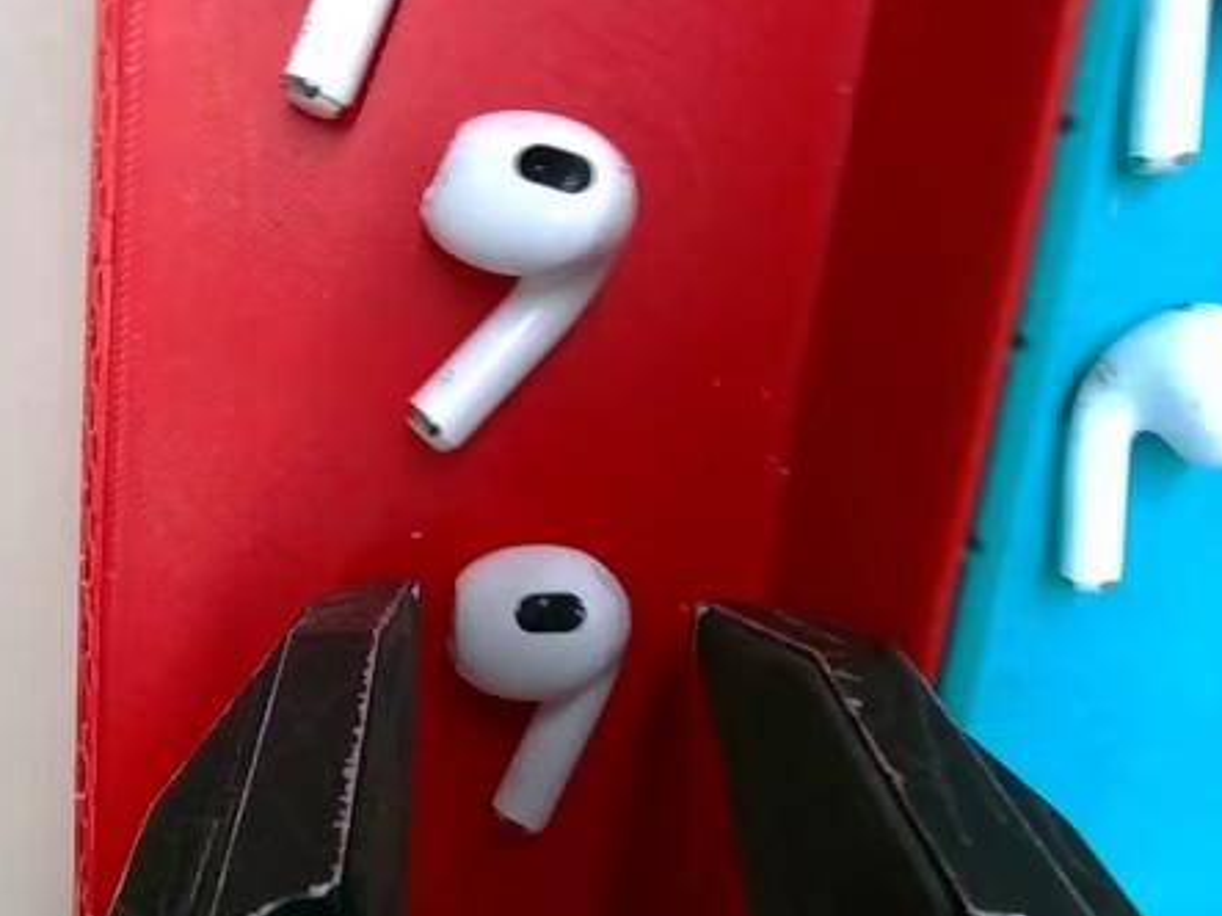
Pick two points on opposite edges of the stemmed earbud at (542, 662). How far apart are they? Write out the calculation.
Physical span ≈ 2.8 cm
Opposite edges: (542, 547), (542, 826)
Span in the image = 826 - 547 = 279 px
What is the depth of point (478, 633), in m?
0.098
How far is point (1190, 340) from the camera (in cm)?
10.3
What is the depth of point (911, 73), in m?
0.095
